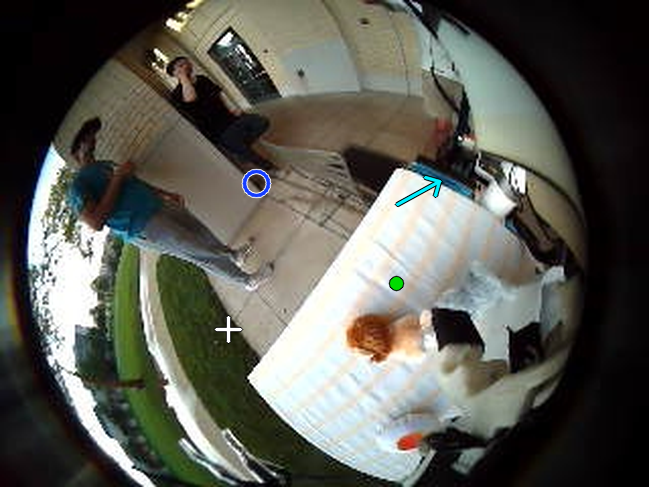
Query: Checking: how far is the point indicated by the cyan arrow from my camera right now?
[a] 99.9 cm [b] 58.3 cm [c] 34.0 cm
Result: c
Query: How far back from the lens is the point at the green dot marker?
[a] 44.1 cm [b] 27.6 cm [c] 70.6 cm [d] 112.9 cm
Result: b
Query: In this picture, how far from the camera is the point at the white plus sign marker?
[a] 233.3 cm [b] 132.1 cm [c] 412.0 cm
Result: b
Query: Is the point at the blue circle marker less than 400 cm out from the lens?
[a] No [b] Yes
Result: b
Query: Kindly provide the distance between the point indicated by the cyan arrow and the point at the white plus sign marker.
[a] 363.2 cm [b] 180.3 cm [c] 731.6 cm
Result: b
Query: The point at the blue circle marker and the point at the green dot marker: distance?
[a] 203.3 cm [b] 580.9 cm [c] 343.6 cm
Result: a
